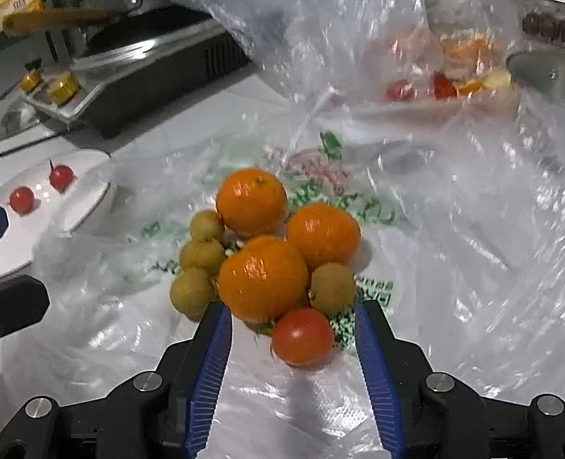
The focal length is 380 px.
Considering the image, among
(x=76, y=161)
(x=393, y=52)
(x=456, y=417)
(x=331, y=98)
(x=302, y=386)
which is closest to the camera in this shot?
(x=456, y=417)

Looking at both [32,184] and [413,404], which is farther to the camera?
[32,184]

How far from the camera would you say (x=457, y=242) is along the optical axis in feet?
0.63

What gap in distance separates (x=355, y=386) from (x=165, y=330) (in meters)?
0.11

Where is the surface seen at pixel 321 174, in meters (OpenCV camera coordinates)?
(0.027, -0.038, 0.261)

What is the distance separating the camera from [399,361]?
0.294ft

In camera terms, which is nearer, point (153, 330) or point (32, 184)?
point (153, 330)

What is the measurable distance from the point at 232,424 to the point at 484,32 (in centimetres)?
43.1

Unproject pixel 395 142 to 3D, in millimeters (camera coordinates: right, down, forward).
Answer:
(71, -54, 226)

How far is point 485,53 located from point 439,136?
24.4cm

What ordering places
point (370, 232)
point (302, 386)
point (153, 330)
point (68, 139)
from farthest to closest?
point (68, 139) > point (370, 232) > point (153, 330) > point (302, 386)

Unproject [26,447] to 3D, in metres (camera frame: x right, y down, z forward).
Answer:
(-0.051, 0.044, 0.053)

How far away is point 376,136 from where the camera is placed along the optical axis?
0.771 feet

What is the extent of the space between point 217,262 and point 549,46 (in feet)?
1.44

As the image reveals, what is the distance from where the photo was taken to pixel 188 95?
49.0cm

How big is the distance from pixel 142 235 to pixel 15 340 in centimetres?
12.1

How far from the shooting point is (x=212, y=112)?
1.404ft

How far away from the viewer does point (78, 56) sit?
469 millimetres

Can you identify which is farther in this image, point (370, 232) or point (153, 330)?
point (370, 232)

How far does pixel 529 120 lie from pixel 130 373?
24.7 centimetres

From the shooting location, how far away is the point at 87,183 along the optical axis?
0.754 ft

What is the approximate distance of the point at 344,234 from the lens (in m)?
0.20

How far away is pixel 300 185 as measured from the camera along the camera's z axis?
0.28 metres
